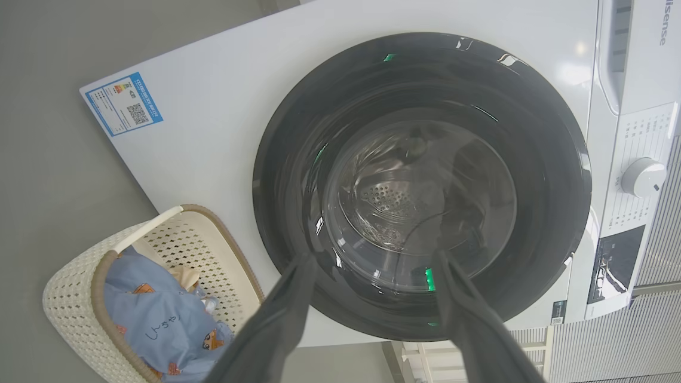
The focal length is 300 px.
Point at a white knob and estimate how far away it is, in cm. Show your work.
Location: (641, 177)
Edge pixels: (633, 195), (653, 159)
Size in pixels = √((653 - 633)² + (195 - 159)²) = 41 px
True size ≈ 5.3 cm
Distance from the camera = focal length · true size / size in pixels = 300 · 5.3 / 41 = 38.8 cm
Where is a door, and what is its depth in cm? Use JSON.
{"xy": [536, 149], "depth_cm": 36.4}
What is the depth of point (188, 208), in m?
0.43
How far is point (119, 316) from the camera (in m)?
0.37
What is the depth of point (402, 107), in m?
0.36
